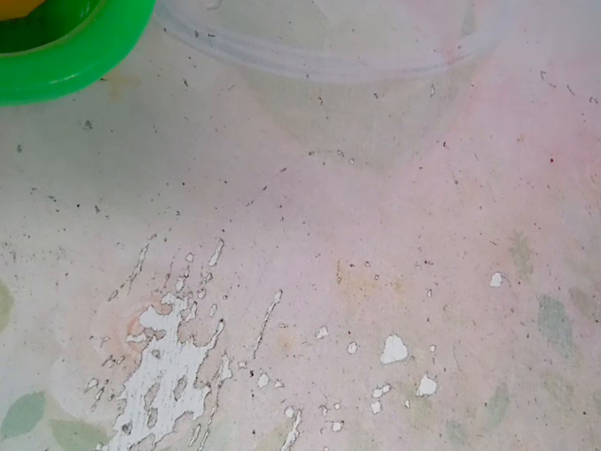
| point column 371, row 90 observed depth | 354 millimetres |
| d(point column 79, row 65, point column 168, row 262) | 118 millimetres |
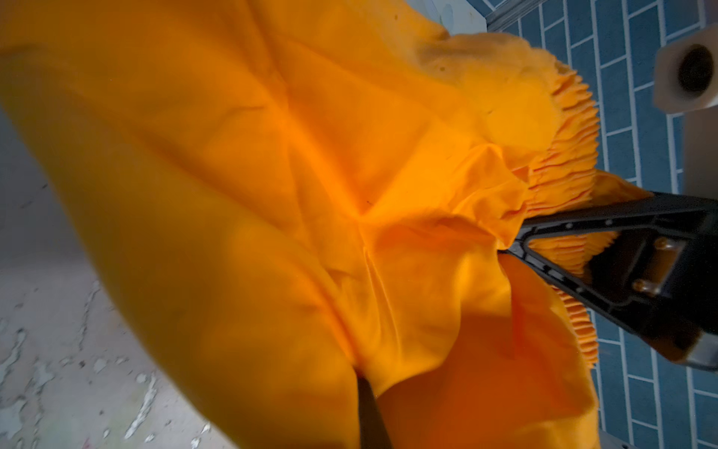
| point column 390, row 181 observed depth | 92 millimetres |
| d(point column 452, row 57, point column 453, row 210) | 57 millimetres |
